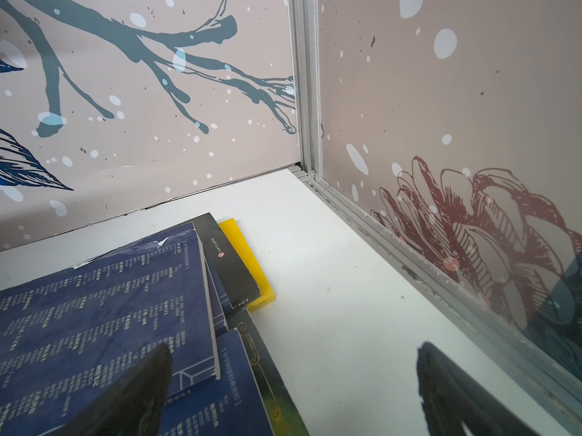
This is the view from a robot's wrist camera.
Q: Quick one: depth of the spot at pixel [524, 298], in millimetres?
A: roughly 236 millimetres
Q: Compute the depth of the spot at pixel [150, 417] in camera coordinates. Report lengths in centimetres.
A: roughly 8.3 centimetres
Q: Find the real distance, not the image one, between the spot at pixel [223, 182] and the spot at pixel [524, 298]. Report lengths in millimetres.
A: roughly 481 millimetres
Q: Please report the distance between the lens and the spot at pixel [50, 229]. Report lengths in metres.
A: roughly 0.419 metres
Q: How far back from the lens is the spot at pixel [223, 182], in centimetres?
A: roughly 51.0 centimetres
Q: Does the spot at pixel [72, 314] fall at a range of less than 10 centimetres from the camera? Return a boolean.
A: false
